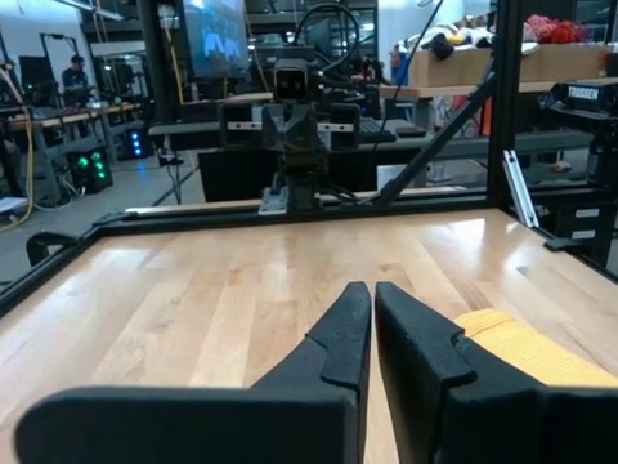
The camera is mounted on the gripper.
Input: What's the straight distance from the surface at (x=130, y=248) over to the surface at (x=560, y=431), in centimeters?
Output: About 74.1 cm.
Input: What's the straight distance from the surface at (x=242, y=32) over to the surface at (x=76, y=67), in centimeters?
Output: About 436.6 cm.
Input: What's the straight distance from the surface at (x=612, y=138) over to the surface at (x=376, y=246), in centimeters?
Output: About 50.0 cm.
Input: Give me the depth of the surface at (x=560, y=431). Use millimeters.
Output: About 34 mm.
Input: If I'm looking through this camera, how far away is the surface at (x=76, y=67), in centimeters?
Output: About 476.6 cm.
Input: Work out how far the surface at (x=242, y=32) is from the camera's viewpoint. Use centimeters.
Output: About 129.5 cm.
